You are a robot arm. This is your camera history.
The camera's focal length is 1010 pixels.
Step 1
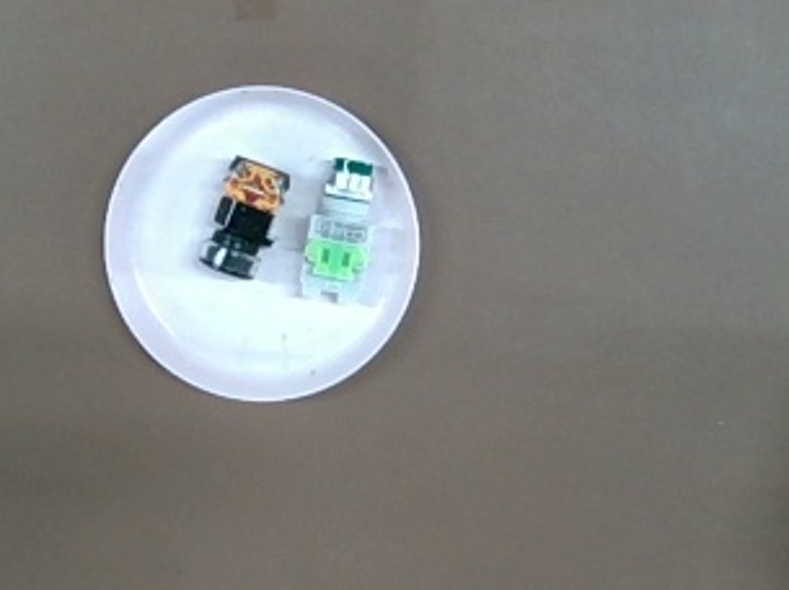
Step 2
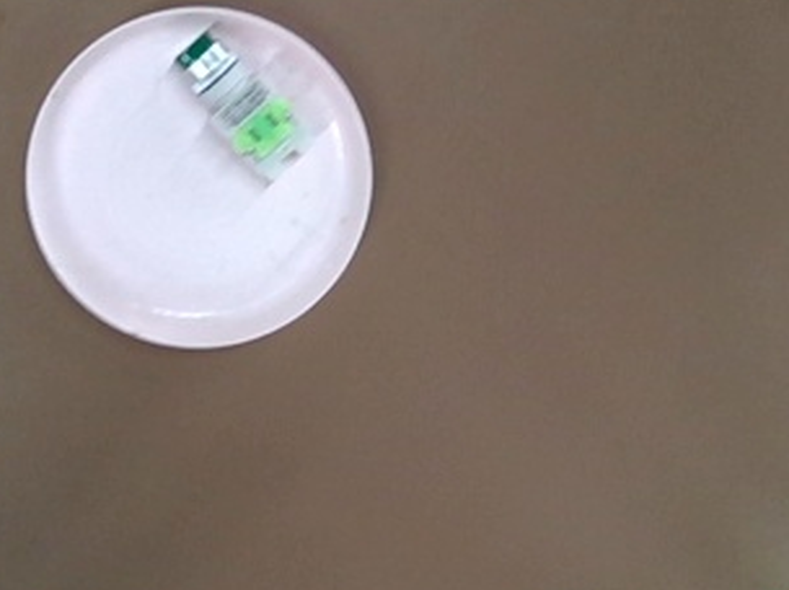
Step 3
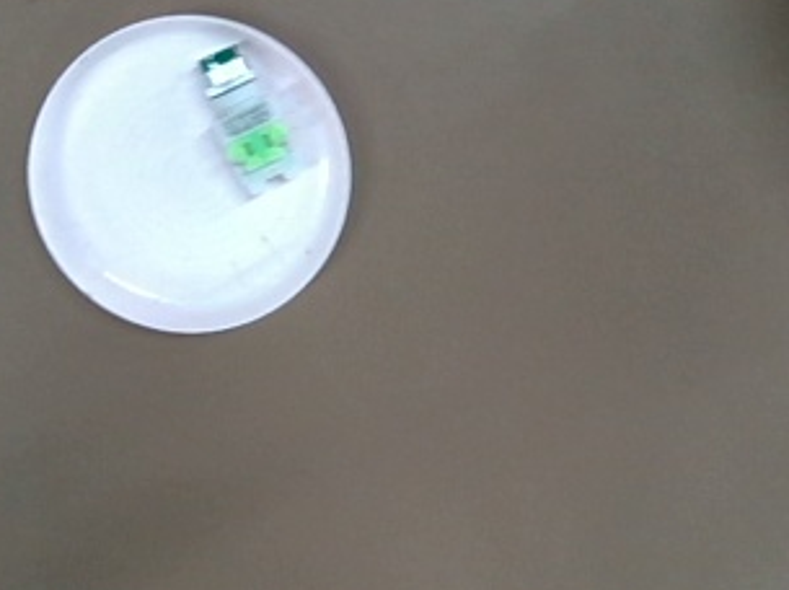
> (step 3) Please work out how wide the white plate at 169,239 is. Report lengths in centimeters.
It's about 18.8 centimeters across.
